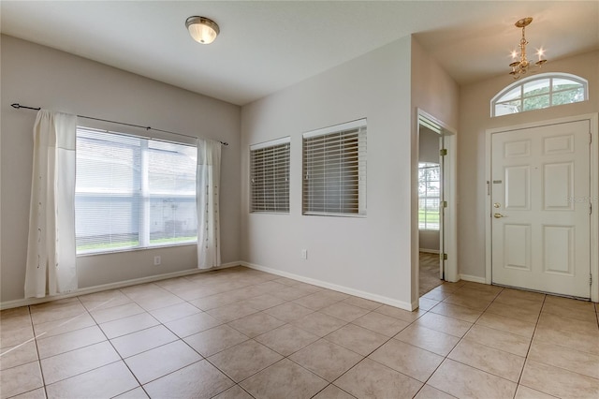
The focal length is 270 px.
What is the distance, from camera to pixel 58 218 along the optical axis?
3.07 meters

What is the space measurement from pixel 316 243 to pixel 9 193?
3.48m

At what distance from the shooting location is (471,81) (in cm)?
386

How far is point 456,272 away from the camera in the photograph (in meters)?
3.91

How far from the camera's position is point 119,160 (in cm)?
364

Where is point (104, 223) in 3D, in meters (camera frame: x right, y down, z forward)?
(-2.52, 0.31, 3.51)

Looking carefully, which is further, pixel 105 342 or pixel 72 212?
pixel 72 212

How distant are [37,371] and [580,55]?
591 cm

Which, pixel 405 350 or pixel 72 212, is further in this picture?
pixel 72 212

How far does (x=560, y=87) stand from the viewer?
333 cm

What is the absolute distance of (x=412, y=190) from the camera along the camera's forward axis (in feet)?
9.44

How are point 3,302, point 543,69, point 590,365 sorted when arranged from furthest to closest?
point 543,69
point 3,302
point 590,365

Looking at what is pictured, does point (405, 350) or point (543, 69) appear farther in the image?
point (543, 69)

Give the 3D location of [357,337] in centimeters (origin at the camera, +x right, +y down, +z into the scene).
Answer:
(49, 115, 226)

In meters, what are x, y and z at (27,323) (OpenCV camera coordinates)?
(-2.51, 1.15, 2.51)

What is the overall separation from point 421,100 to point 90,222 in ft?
13.9

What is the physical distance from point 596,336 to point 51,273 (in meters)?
5.28

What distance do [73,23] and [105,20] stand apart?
371mm

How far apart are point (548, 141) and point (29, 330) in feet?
19.1

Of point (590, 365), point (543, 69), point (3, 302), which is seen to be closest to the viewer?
point (590, 365)

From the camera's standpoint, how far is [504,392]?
5.22ft

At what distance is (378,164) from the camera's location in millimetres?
3088

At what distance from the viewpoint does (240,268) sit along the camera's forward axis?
473cm
